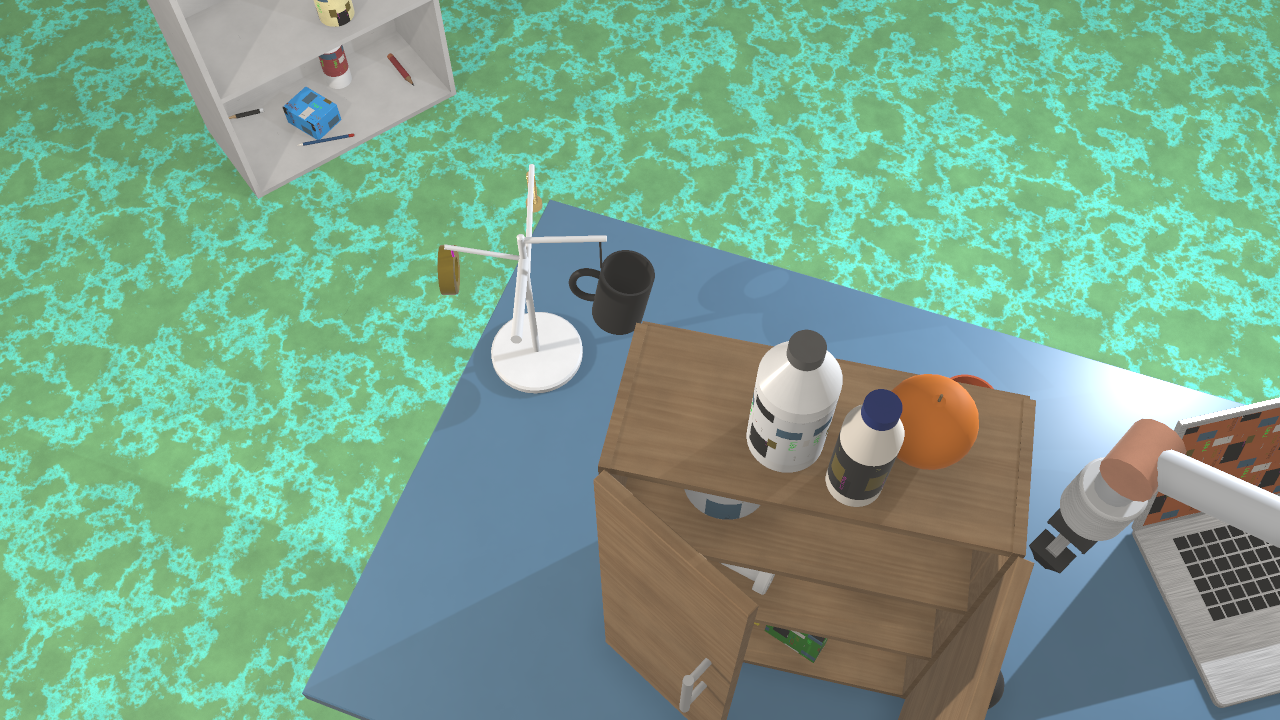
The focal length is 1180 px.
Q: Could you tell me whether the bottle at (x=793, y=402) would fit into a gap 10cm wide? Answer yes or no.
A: Yes
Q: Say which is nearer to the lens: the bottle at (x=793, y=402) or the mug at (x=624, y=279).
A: The bottle
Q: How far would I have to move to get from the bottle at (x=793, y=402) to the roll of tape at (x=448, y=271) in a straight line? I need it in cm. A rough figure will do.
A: 64cm
